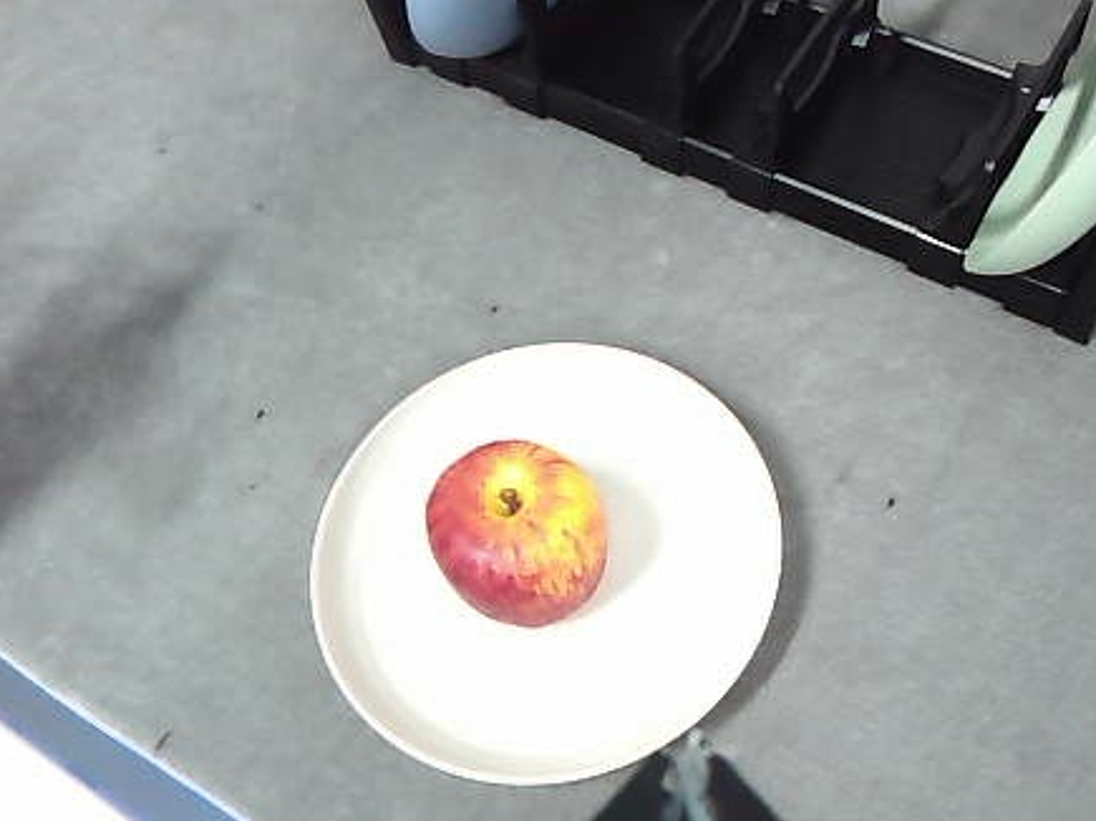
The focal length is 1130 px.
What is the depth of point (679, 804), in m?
0.11
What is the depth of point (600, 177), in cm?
58.0
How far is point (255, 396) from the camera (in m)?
0.55
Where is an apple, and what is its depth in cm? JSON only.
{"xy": [512, 509], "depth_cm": 43.9}
